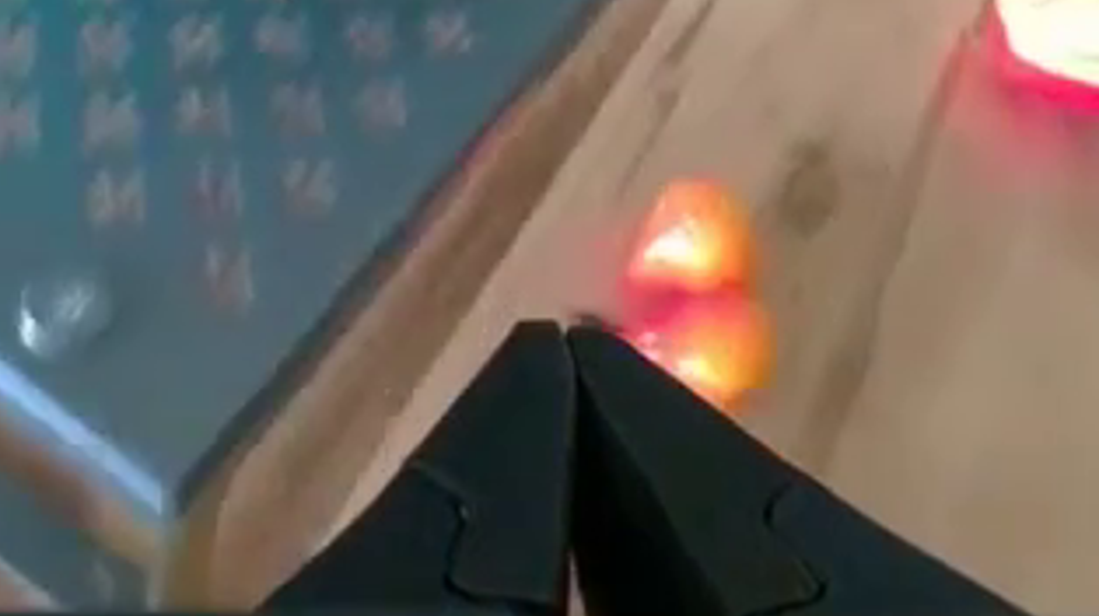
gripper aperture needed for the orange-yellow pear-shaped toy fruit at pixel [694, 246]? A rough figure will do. 1in
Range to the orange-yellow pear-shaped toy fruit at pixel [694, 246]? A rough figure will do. 11in
